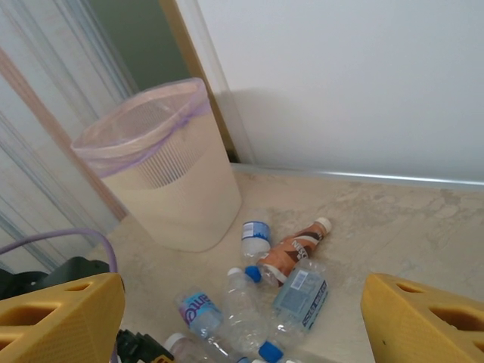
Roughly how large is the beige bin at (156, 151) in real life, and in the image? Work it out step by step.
Actual size: about 37.4 cm
Opposite edges: (125, 101), (232, 221)
Size in the image = sqrt((232 - 125)^2 + (221 - 101)^2) = 161 px
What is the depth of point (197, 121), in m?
0.55
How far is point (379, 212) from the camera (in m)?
0.58
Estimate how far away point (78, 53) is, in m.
0.80
